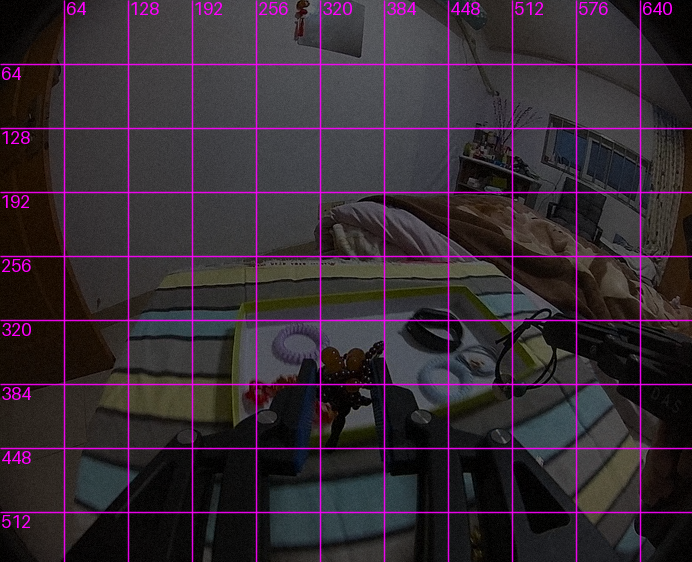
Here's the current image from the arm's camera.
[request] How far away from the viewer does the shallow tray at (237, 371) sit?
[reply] 0.200 metres
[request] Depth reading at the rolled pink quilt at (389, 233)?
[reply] 0.626 metres
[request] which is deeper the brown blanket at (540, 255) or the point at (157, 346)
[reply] the brown blanket at (540, 255)
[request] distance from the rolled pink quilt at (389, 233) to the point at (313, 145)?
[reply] 0.873 metres
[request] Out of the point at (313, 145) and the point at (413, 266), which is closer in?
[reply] the point at (413, 266)
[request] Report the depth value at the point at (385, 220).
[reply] 0.635 metres
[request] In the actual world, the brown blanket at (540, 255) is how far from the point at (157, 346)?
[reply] 0.844 metres
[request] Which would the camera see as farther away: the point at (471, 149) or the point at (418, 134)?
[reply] the point at (471, 149)
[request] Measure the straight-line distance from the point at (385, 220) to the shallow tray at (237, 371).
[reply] 0.539 metres
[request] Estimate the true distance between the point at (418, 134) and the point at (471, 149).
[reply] 0.784 metres
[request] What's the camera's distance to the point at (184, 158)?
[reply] 0.846 metres
